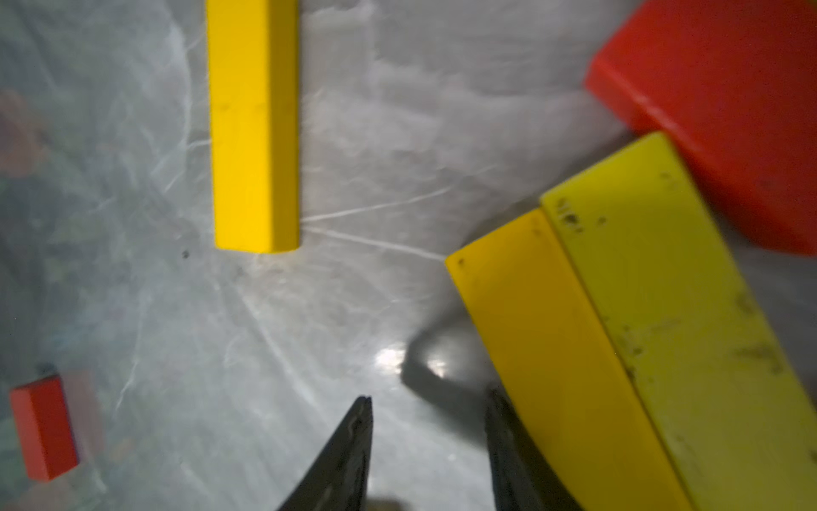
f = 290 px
- Report the horizontal and vertical correction that brings the gripper in line with the red block at (724, 111).
- Right: 6.5 cm, up: 8.5 cm.
- Is the yellow block at (641, 310) rightward of where the gripper currently is?
- Yes.
- In this picture, how far from the camera is the red block at (724, 111)?
- 6.1 cm.
- Using the camera on the wrist, should the hand be nudged up or down to point right at the yellow block at (641, 310)?
- Up.
- What's the distance to the yellow block at (641, 310) from the camera position?
- 6.5 cm.
